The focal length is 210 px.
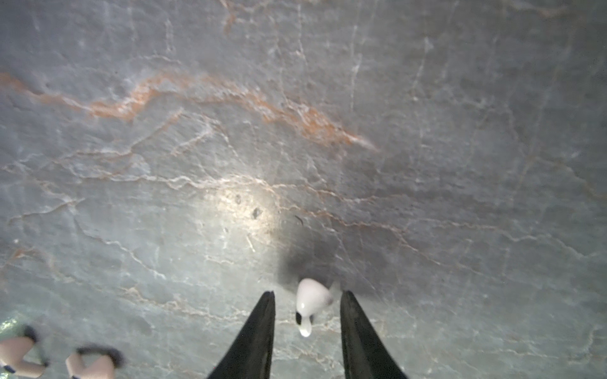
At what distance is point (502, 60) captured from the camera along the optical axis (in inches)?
2.82

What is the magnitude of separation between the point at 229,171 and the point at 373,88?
0.066m

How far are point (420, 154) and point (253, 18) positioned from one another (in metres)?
0.078

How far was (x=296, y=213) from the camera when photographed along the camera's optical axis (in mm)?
94

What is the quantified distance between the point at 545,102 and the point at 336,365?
5.57 inches

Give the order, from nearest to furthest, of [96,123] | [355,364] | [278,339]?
[355,364] → [96,123] → [278,339]

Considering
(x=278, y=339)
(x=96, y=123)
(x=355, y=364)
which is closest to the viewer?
(x=355, y=364)

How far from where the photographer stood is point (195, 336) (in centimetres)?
12.2

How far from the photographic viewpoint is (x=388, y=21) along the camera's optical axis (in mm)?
72

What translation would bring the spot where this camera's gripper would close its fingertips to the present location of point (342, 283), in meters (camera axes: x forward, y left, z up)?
(0.006, -0.017, 0.006)

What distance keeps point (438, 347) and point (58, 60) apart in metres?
0.210

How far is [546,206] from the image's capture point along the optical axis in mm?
82

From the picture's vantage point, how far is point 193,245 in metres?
0.105

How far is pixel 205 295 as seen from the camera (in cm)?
11.3

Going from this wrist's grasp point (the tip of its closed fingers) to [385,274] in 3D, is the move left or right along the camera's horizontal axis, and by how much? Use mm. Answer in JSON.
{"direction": "right", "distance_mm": 36}

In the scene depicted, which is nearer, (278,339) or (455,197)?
(455,197)

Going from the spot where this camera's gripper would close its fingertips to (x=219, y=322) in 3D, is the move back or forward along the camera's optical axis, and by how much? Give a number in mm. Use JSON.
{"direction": "forward", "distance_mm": 22}

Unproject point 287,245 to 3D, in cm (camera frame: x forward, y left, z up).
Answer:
(9.9, 0.8, -2.7)

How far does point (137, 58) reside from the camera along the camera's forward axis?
84 millimetres

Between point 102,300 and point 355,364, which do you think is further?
point 102,300

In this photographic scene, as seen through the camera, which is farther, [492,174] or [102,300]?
[102,300]

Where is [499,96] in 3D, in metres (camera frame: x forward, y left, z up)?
(0.074, -0.068, 0.029)

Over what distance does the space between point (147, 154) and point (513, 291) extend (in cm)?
17.1

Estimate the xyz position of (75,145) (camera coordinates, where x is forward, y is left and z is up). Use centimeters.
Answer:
(9.8, 10.6, 1.7)

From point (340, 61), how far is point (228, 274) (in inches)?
4.05

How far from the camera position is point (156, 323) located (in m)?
0.122

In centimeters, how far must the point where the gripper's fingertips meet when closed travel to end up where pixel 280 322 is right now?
2.8
